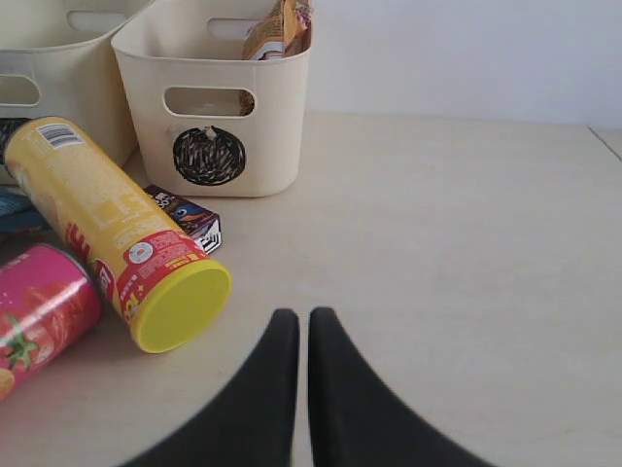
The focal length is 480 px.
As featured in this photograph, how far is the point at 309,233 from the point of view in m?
0.448

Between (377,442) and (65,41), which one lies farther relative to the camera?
(65,41)

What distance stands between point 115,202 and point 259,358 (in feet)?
0.909

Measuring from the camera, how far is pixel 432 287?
0.393 m

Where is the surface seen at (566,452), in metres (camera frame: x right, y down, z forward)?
(0.151, 0.141, 0.285)

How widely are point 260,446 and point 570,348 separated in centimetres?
35.1

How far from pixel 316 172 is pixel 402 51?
8.26 inches

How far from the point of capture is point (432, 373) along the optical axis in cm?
32.6

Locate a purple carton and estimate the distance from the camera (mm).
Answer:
[186, 216], 405 mm

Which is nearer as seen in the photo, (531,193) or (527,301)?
(527,301)

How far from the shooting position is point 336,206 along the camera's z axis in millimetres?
483

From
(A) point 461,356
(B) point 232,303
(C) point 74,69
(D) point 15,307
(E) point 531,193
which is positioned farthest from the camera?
(E) point 531,193

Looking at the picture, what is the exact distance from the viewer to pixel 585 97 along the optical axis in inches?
25.06

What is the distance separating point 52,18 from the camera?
2.006 feet

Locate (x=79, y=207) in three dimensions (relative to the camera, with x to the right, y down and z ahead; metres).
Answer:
(-0.160, -0.004, 0.335)

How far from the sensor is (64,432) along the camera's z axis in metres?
0.285

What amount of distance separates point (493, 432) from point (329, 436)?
0.890 ft

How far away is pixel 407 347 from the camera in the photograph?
0.343 m
